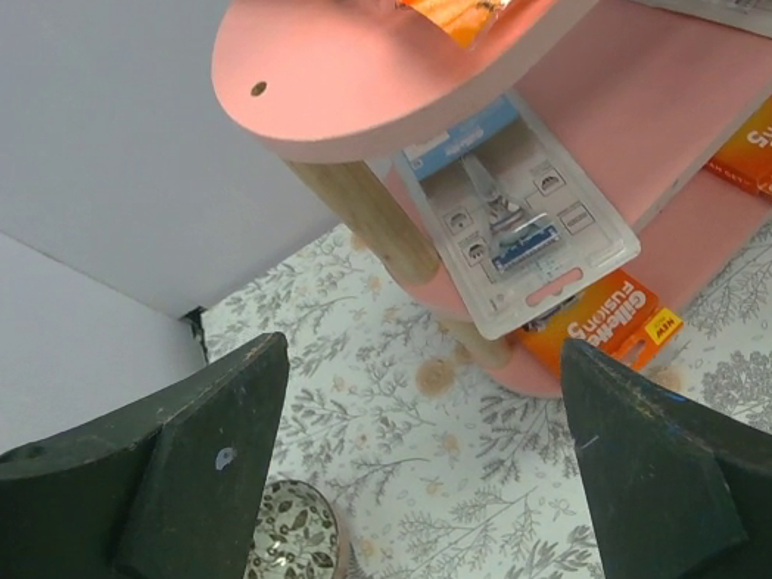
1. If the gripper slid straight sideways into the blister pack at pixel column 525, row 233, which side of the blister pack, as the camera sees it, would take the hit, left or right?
left
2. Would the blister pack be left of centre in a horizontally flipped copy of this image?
yes
